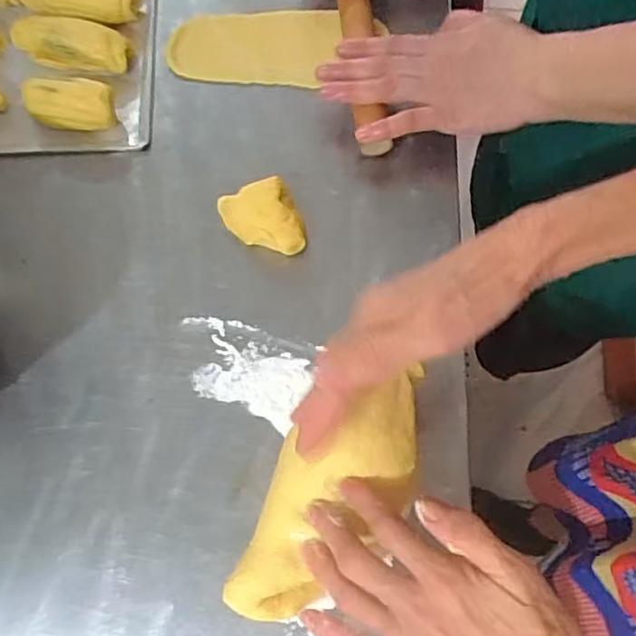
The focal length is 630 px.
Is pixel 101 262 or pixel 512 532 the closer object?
pixel 101 262

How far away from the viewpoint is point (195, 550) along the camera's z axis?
1.311 feet

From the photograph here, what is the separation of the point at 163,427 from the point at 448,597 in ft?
0.724

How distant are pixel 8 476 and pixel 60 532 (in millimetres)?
53

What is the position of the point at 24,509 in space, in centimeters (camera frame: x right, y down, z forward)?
(-19.0, 12.4, 40.5)

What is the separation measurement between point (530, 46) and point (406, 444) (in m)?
0.292

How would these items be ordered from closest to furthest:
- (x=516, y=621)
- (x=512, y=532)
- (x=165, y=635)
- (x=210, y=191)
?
1. (x=516, y=621)
2. (x=165, y=635)
3. (x=210, y=191)
4. (x=512, y=532)

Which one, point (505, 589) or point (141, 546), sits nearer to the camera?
point (505, 589)

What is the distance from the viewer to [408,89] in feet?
1.568

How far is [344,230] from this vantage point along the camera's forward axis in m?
0.484

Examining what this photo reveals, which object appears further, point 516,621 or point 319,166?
point 319,166

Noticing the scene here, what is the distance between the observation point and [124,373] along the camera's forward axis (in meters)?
0.443

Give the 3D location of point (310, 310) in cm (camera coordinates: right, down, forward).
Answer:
(-0.6, -0.6, 46.3)

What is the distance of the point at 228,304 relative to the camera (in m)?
0.464

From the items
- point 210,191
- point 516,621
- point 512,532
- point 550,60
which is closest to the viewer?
point 516,621

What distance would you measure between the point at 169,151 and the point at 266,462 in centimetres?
26.1

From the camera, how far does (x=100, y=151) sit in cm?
50.5

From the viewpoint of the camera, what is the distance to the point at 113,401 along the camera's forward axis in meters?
0.435

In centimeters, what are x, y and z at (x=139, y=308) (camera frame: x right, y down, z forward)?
(-13.1, -0.7, 46.2)

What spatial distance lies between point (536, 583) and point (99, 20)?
528mm

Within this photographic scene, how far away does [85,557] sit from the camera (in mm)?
396

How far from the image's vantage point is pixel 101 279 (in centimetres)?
46.4

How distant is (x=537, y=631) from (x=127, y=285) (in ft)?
1.134
